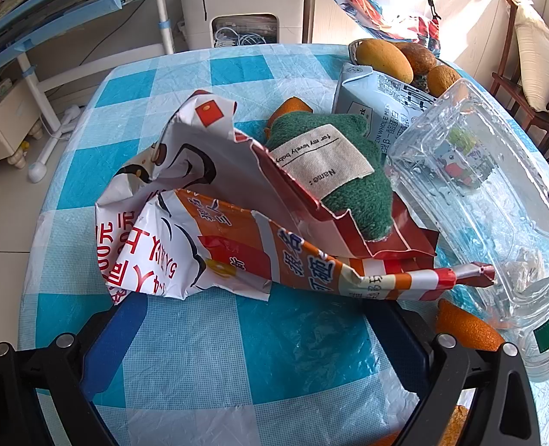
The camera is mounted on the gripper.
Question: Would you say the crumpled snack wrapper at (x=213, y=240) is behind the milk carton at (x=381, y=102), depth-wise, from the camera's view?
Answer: no

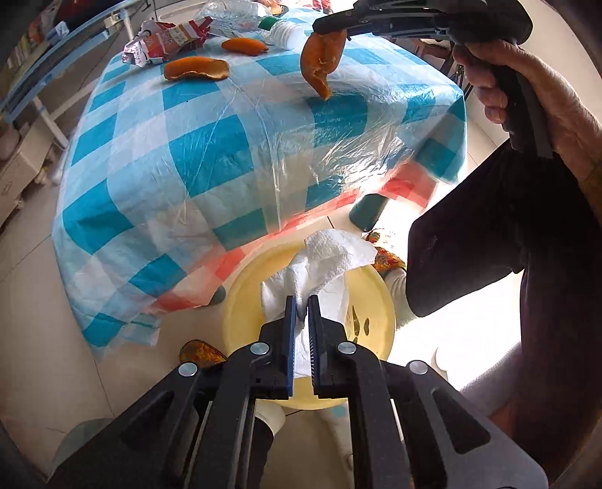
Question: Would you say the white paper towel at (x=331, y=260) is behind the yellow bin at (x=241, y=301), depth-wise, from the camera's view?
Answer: no

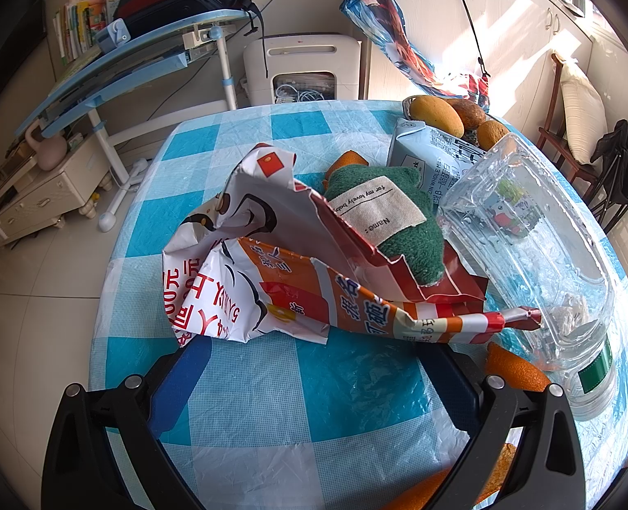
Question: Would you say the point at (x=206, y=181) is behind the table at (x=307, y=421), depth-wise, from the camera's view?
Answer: yes

